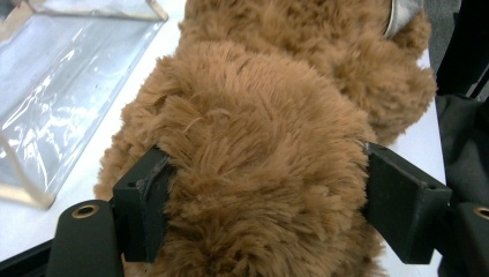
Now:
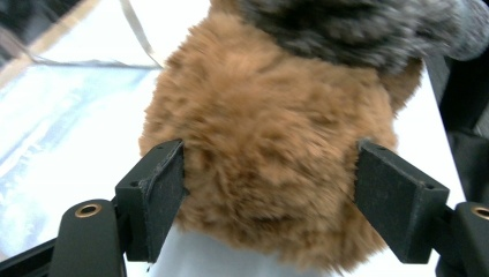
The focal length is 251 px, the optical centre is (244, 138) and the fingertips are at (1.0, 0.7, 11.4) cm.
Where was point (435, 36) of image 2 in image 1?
out of view
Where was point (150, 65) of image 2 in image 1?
[153, 17]
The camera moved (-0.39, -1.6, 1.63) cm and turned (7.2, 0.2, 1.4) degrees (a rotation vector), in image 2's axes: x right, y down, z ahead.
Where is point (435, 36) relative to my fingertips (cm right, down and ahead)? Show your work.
Match in image 1: out of view, so can't triangulate
Depth ~ 12.7 cm
Right of the camera = (x - centre x) * depth / focal length = (435 - 244) * 12.7 / 251 = 9.7 cm
Down from the camera = (y - centre y) * depth / focal length = (36 - 138) * 12.7 / 251 = -5.2 cm
Offset = (right, down, depth) - fingertips = (9.7, -5.2, 12.7) - (1.0, 0.7, 11.4) = (8.7, -5.9, 1.3) cm
Is that point where the fingertips would close? no
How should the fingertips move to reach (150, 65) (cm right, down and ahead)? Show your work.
Match in image 1: (153, 17)
Lens distortion: small
Without the rotation = (153, 17) rotated by (-7.2, -0.2, -1.4) degrees = (154, 56)
Shift in y = 56 - 65 = -9 px, too small to triangulate
Depth ~ 30.9 cm
Right of the camera ~ -11.7 cm
Down from the camera ~ -9.1 cm
Offset = (right, down, depth) - fingertips = (-11.7, -9.1, 30.9) - (1.0, 0.7, 11.4) = (-12.7, -9.8, 19.5) cm
Is that point where the fingertips would close? no
